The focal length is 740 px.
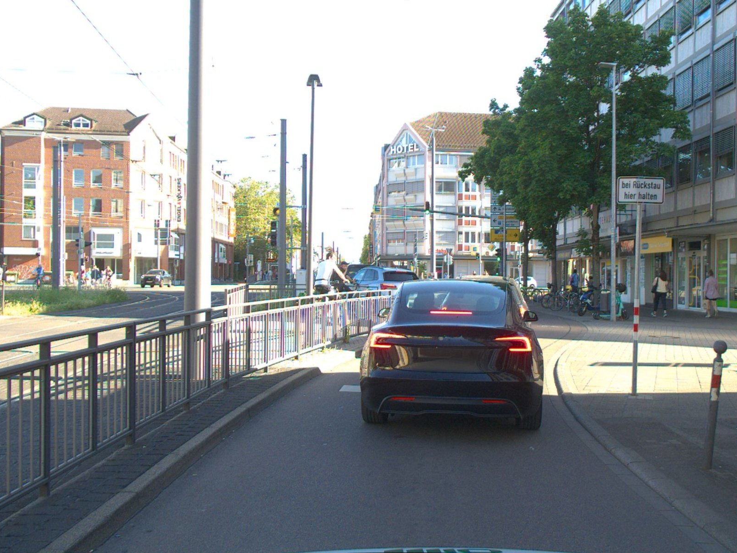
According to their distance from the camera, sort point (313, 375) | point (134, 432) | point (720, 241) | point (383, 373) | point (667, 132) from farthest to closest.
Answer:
point (667, 132) > point (720, 241) > point (313, 375) > point (383, 373) > point (134, 432)

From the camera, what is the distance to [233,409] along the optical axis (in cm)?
766

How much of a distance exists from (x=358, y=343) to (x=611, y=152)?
1642 centimetres

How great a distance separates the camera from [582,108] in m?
26.8

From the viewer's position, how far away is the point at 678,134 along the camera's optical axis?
88.2 feet

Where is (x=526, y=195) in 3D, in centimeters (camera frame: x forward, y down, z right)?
(3003, -313, 645)

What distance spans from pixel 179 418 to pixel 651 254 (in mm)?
32698

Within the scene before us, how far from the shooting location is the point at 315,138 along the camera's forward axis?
1291 centimetres

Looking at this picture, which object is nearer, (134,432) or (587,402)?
(134,432)

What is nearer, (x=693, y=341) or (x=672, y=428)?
(x=672, y=428)

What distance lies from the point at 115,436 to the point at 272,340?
15.5ft

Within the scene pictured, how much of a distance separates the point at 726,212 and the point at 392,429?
2529 cm

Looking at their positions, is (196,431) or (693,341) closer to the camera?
(196,431)

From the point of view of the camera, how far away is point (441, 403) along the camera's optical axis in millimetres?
6766

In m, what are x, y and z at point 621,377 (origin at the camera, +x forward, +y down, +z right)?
(10.79, 1.42, 3.72)

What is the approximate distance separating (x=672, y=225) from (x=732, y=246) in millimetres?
5434

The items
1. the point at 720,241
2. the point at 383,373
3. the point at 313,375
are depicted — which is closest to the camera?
the point at 383,373

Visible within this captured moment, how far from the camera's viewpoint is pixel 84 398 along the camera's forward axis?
526 cm

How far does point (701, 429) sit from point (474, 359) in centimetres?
240

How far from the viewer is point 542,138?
95.0 ft

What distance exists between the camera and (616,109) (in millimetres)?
28120

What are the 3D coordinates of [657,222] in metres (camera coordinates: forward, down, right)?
(34.67, -2.43, 13.71)

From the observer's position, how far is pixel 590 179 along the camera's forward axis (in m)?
28.5
